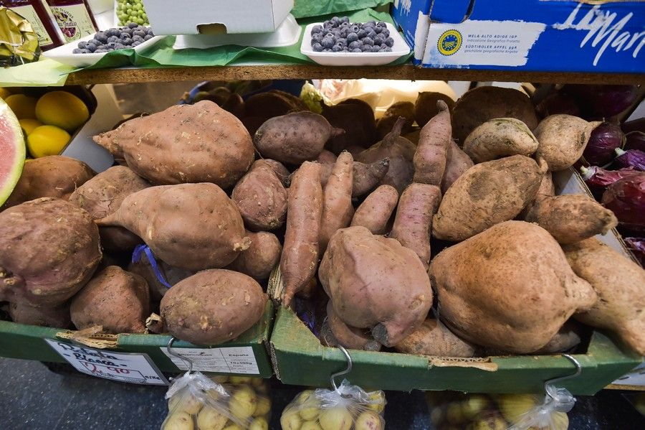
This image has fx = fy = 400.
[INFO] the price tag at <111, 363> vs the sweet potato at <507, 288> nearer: sweet potato
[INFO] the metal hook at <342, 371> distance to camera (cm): 41.6
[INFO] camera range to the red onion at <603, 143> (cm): 54.9
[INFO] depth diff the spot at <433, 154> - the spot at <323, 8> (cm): -12.5
